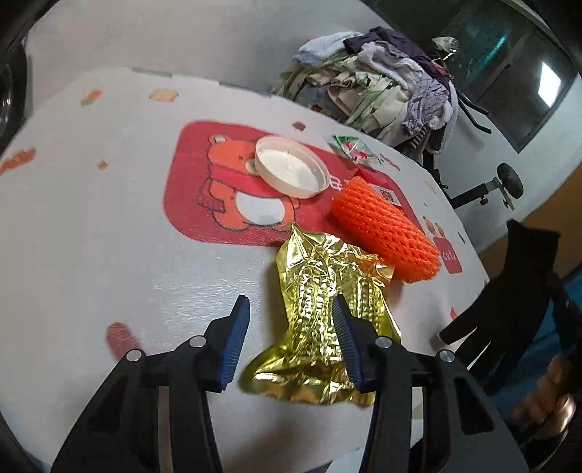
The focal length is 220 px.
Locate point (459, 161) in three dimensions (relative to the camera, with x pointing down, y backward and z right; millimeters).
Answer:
(-524, -1078, 1106)

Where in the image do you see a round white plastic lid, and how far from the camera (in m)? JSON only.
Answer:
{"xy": [291, 167], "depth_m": 0.249}

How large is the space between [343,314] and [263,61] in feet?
3.59

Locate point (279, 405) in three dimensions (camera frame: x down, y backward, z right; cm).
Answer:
(10.6, -11.6, -0.6)

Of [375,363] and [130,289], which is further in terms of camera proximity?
[130,289]

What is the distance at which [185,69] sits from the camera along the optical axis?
0.66m

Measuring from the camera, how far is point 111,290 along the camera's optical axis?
10.5 cm

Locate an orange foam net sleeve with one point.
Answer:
(386,233)

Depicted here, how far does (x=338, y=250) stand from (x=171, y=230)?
12.6cm

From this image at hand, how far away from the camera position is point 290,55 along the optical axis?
78.1cm

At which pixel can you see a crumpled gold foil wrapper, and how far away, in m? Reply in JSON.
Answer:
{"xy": [320, 320], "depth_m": 0.132}

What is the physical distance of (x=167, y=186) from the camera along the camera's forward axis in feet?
0.54

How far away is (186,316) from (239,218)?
0.09 metres

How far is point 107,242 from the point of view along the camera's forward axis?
11.7 centimetres

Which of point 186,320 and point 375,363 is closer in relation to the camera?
point 375,363

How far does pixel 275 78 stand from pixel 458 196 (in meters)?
1.13

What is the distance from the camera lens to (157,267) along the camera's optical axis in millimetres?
129

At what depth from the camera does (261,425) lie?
0.10 metres

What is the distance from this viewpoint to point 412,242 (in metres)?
0.18

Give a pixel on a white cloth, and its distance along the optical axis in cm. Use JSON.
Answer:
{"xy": [391, 63], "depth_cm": 58.3}

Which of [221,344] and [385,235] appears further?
[385,235]
